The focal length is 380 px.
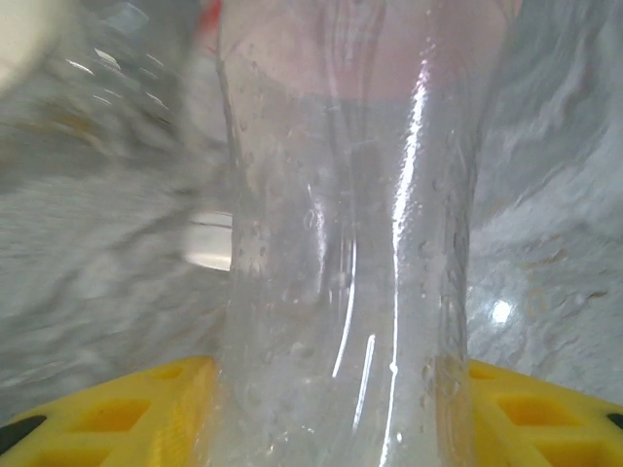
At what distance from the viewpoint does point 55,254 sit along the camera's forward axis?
183 millimetres

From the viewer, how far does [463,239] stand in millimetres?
222

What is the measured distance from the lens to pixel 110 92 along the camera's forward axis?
0.208m

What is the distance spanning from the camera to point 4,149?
0.191m

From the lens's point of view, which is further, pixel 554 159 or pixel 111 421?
pixel 554 159

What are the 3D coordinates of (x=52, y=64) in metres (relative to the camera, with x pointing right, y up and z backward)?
(-0.145, 0.093, -0.207)

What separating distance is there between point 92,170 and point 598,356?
29.8 centimetres

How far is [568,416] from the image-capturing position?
64 millimetres

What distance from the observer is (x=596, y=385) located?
21.4 cm

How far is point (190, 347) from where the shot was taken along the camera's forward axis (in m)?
0.182

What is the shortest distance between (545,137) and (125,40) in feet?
0.888

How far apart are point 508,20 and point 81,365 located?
0.342 meters

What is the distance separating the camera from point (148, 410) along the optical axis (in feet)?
0.216

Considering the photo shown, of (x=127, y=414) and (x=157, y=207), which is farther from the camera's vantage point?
(x=157, y=207)

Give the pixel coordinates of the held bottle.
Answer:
(341, 243)

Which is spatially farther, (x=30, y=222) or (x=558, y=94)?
(x=558, y=94)

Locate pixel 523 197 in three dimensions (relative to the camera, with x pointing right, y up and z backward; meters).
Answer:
(0.130, 0.023, -0.238)

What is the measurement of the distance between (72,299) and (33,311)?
0.055 ft
